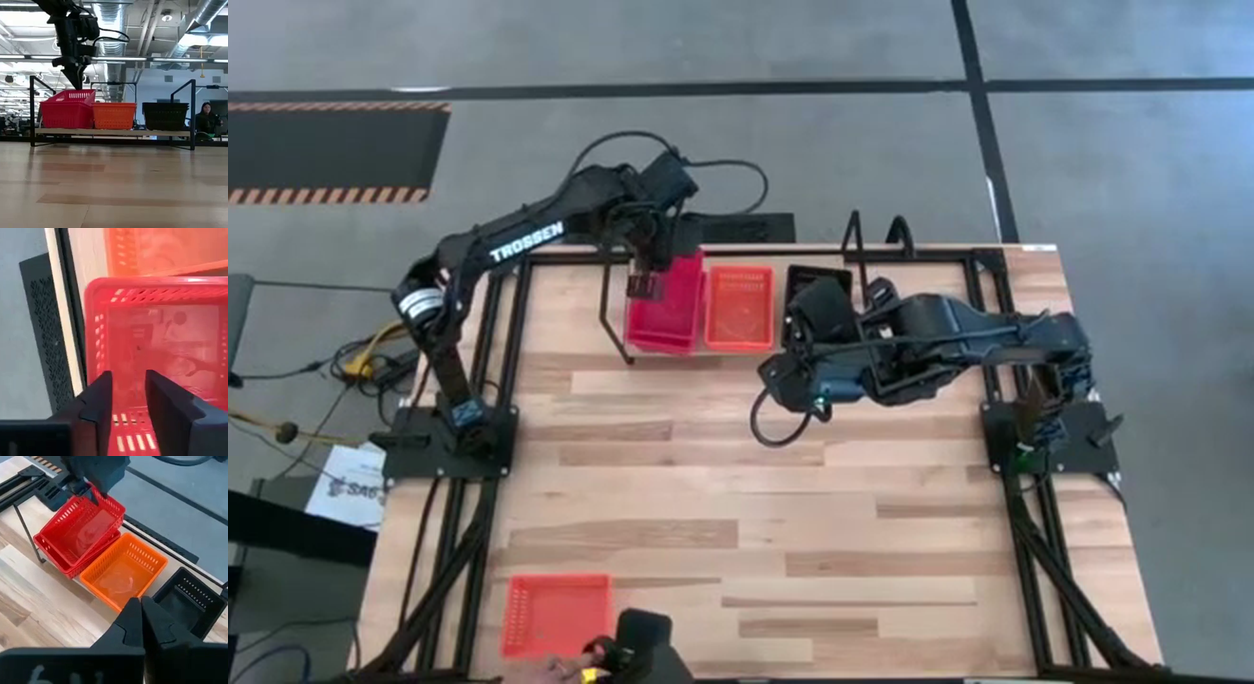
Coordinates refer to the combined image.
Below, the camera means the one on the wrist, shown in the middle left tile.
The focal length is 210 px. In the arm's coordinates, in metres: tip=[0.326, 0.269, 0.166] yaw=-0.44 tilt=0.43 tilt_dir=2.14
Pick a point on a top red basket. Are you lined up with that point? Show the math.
Top red basket: at (202, 360)
Spot straight below the gripper: (153, 353)
Gap right in the image ≈ 0.043 m
Gap up in the image ≈ -0.009 m
Image right, in the arm's axes = (cos(yaw), sin(yaw)) = (cos(-0.44), sin(-0.44)) = (0.905, -0.426)
Image up, in the arm's axes = (-sin(yaw), cos(yaw)) = (0.426, 0.905)
Move = gap right · image right + gap up · image up = 0.043 · (0.905, -0.426) + (-0.009) · (0.426, 0.905) = (0.035, -0.026) m
Target = tip + move = (0.326, 0.269) + (0.035, -0.026) = (0.361, 0.243) m
Distance to move = √(0.035² + (-0.026)²) = 0.044 m
Lined up (within 0.02 m)? 0.044 ≥ 0.02, so no
